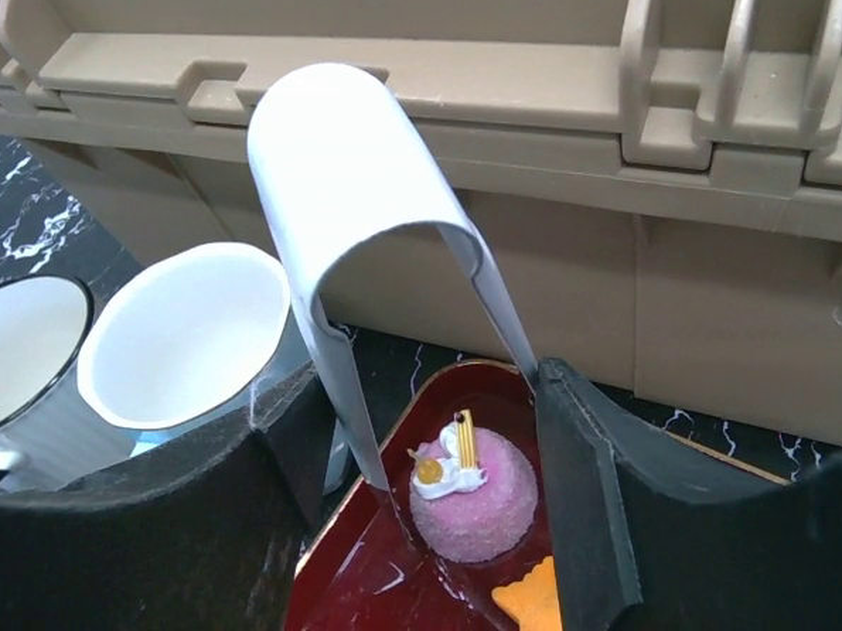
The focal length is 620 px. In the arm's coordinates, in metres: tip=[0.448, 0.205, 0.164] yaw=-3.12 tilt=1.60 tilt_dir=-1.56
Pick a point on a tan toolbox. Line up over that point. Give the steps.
Tan toolbox: pixel (745, 132)
Going straight down, the gripper lands at: (513, 558)
Offset right in the image ≈ 0.076 m
Offset up in the image ≈ 0.022 m
Image right, in the arm's axes = (cos(yaw), sin(yaw)) = (cos(-3.12), sin(-3.12)) = (-1.000, -0.022)
Image up, in the arm's axes = (-sin(yaw), cos(yaw)) = (0.022, -1.000)
Move = offset right * image right + offset up * image up = 0.076 * (-1.000, -0.022) + 0.022 * (0.022, -1.000) = (-0.076, -0.024) m
New position = tip + move = (0.448, 0.205) + (-0.076, -0.024) = (0.372, 0.181) m
Length of the move = sqrt((-0.076)^2 + (-0.024)^2) = 0.080 m
Lined up before moving (within 0.02 m)? 0.080 >= 0.02, so no
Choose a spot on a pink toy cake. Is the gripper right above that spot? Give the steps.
Pink toy cake: pixel (474, 521)
Going straight down, the gripper lands at: (513, 558)
Offset right in the image ≈ -0.012 m
Offset up in the image ≈ 0.007 m
Image right, in the arm's axes = (cos(yaw), sin(yaw)) = (cos(-3.12), sin(-3.12)) = (-1.000, -0.022)
Image up, in the arm's axes = (-sin(yaw), cos(yaw)) = (0.022, -1.000)
Move = offset right * image right + offset up * image up = -0.012 * (-1.000, -0.022) + 0.007 * (0.022, -1.000) = (0.012, -0.007) m
New position = tip + move = (0.448, 0.205) + (0.012, -0.007) = (0.460, 0.198) m
Length of the move = sqrt(0.012^2 + (-0.007)^2) = 0.014 m
Lined up (within 0.02 m)? 0.014 < 0.02, so yes
